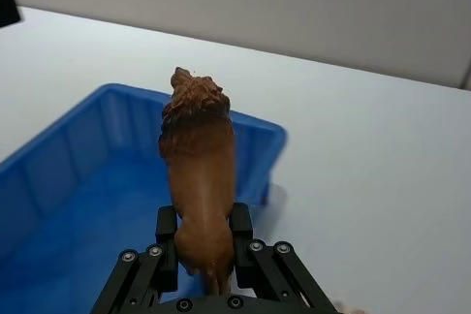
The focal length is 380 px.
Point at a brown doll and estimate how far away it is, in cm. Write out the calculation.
Pixel: (196, 149)
Opposite edges: (169, 180), (235, 180)
Span in pixels = 235 - 169 = 66 px
Real span ~ 2.8 cm
Depth = focal length * real span / span in pixels = 380 * 2.8 / 66 = 16.1 cm
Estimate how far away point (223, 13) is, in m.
0.554
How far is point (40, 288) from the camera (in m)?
0.271
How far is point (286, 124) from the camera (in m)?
0.414
